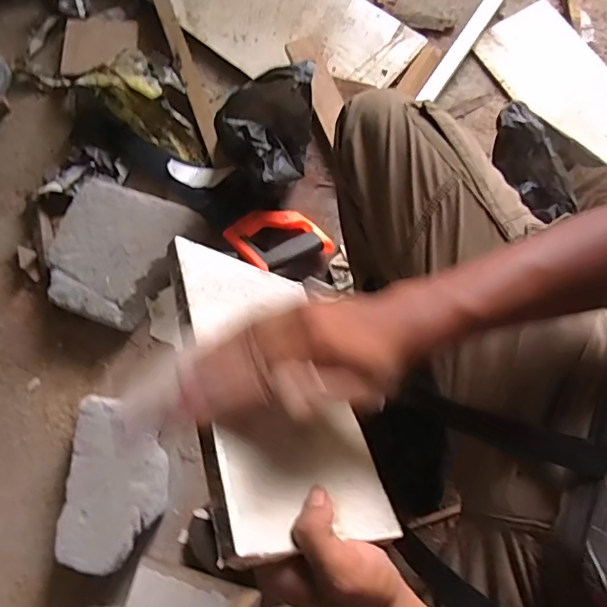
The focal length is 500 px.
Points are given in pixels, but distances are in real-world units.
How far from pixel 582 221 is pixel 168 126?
66.8 cm

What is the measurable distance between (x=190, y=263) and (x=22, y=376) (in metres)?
0.490

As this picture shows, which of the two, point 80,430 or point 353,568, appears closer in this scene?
point 353,568

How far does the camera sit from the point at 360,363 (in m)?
0.311

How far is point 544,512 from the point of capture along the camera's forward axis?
38.0 centimetres

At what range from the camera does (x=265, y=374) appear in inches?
12.00

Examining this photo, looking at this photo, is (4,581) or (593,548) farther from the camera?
(4,581)

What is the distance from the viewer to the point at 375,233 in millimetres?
519

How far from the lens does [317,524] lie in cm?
29.2

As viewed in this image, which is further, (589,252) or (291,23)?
(291,23)

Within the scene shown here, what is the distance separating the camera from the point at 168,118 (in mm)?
823

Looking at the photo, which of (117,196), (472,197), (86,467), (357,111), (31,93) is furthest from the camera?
(31,93)

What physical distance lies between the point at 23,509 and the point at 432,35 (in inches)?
40.11

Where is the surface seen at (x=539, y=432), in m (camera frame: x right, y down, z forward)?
(0.182, 0.099, 0.392)

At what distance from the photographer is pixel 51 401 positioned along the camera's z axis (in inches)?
28.98

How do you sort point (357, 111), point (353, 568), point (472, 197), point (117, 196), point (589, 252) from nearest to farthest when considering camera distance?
point (353, 568) < point (589, 252) < point (472, 197) < point (357, 111) < point (117, 196)

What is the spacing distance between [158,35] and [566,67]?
0.745 meters

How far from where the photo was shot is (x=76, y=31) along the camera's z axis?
0.864 metres

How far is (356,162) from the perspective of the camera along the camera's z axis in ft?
1.737

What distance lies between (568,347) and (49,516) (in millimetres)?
693

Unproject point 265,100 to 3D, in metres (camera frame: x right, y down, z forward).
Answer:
(-0.062, -0.330, 0.798)

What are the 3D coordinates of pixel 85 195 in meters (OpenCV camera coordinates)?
(-0.328, -0.164, 0.744)

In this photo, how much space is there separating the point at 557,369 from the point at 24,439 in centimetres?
69.7
